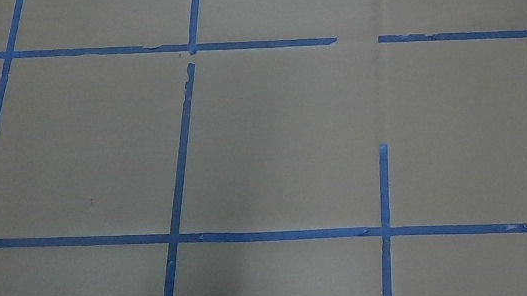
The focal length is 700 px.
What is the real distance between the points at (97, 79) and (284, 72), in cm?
23.7
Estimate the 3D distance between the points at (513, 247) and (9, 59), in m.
0.669
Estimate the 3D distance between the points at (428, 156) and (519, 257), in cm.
15.0
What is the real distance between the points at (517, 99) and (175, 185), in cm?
41.9
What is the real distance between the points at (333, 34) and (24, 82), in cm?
39.6
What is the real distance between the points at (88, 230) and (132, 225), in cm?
5.1
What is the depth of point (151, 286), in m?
0.775
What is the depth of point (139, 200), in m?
0.816
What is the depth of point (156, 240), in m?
0.797
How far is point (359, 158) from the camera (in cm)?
82.5
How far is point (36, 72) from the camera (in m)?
0.895
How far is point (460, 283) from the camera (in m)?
0.758
